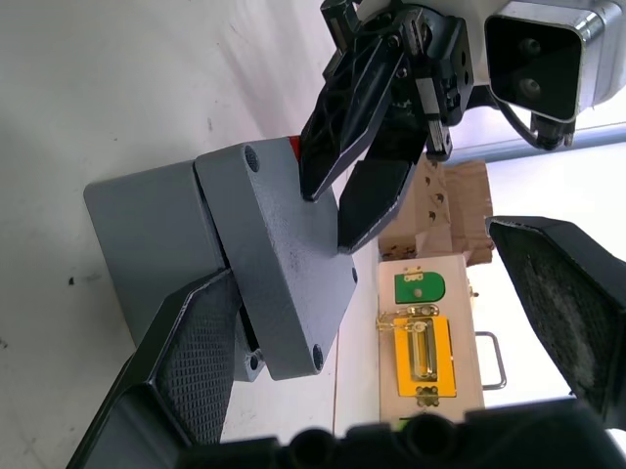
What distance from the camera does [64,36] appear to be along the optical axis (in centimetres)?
10.6

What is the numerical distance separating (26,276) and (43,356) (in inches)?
0.87

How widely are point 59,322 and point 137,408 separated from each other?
0.201 feet

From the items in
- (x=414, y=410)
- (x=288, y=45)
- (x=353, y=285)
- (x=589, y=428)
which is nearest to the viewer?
(x=589, y=428)

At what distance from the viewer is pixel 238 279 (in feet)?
0.343

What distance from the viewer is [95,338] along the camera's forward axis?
0.377ft

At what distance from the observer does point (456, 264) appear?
55.7 cm

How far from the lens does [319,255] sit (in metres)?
0.132

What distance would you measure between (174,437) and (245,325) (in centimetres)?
4.6

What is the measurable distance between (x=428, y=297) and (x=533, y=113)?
41.8 centimetres

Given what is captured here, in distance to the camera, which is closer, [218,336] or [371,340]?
[218,336]

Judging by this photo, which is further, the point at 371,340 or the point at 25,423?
the point at 371,340

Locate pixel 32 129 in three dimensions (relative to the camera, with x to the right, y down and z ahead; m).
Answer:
(-0.072, -0.026, 0.097)

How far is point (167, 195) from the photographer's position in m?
0.105

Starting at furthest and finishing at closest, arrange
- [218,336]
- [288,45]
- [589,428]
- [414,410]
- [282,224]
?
[414,410], [288,45], [282,224], [218,336], [589,428]

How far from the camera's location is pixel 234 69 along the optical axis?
0.209 meters

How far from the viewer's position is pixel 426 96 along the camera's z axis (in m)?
0.158

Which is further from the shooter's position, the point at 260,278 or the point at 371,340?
the point at 371,340

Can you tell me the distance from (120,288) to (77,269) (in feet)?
0.045

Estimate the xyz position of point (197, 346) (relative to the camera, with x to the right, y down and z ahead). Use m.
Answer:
(-0.022, 0.022, 0.073)

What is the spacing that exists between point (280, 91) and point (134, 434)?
25.9cm

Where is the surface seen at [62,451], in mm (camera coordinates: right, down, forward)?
(-70, 62, 105)

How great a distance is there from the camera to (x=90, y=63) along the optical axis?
0.114 meters
